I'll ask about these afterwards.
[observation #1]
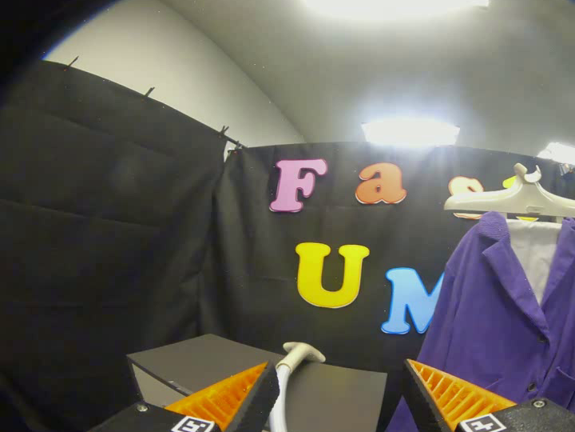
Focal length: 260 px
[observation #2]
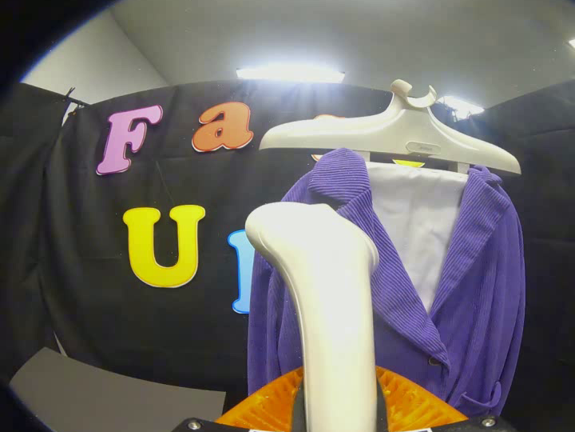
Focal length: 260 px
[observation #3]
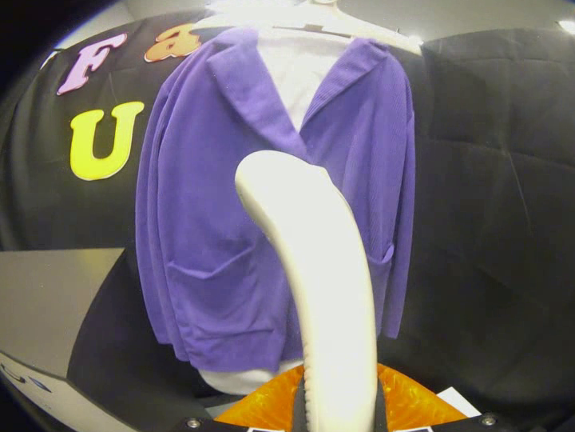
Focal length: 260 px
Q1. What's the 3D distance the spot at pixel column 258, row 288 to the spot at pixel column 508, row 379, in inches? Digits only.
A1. 30.2

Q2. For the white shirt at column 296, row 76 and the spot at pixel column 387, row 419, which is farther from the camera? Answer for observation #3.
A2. white shirt at column 296, row 76

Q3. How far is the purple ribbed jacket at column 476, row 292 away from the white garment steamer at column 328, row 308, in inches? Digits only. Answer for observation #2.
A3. 10.2

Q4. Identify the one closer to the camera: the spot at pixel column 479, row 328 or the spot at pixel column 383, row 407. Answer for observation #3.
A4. spot at pixel column 383, row 407

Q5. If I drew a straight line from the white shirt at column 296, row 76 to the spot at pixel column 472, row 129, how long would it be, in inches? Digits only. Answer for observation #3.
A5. 24.0

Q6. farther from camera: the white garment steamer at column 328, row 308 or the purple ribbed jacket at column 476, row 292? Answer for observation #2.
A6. purple ribbed jacket

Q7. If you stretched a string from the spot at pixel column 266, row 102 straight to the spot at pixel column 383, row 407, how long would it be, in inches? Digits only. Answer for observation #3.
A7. 13.6

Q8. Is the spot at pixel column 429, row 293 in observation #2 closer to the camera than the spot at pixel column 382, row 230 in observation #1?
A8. Yes.

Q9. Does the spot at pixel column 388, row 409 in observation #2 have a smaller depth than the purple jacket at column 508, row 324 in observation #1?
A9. Yes.

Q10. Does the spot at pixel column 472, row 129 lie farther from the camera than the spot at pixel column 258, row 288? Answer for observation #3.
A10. Yes.

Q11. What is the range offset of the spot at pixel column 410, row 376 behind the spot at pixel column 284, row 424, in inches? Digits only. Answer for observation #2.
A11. 6.6

